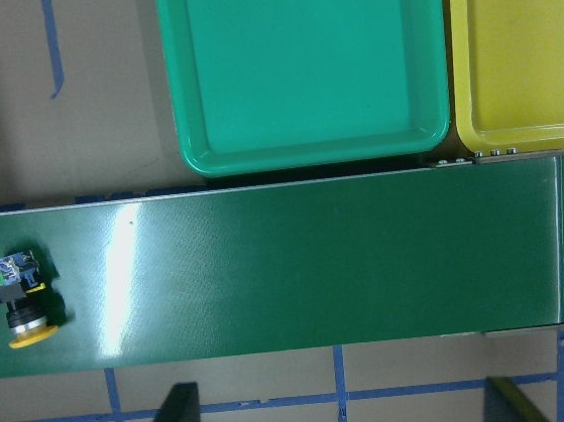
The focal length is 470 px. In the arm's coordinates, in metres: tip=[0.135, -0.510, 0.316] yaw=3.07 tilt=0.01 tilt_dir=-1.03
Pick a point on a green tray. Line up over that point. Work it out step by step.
Green tray: at (294, 73)
Where the gripper would land: (319, 257)
Gap right in the picture ≈ -0.019 m
Gap up in the picture ≈ 0.170 m
Picture right, in the arm's axes = (cos(yaw), sin(yaw)) = (cos(3.07), sin(3.07)) = (-0.997, 0.072)
Picture up, in the arm's axes = (-sin(yaw), cos(yaw)) = (-0.072, -0.997)
Move = gap right × picture right + gap up × picture up = -0.019 × (-0.997, 0.072) + 0.170 × (-0.072, -0.997) = (0.007, -0.171) m
Target = tip + move = (0.135, -0.510) + (0.007, -0.171) = (0.142, -0.681) m
Distance to move = √(0.007² + (-0.171)²) = 0.171 m
Lined up to begin with (within 0.02 m)? 0.171 ≥ 0.02, so no
